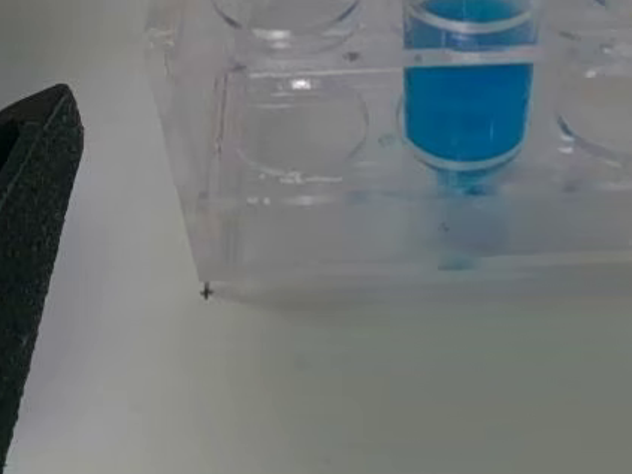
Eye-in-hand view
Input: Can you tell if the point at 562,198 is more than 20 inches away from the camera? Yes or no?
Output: No
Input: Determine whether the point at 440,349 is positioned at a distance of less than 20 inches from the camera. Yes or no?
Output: Yes
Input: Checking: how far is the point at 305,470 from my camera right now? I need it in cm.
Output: 21.8 centimetres, roughly.
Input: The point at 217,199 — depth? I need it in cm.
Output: It's about 24.8 centimetres away.
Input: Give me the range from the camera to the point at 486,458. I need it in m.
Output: I'd estimate 0.217 metres.
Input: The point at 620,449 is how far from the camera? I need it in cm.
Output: Somewhere near 21.5 centimetres.
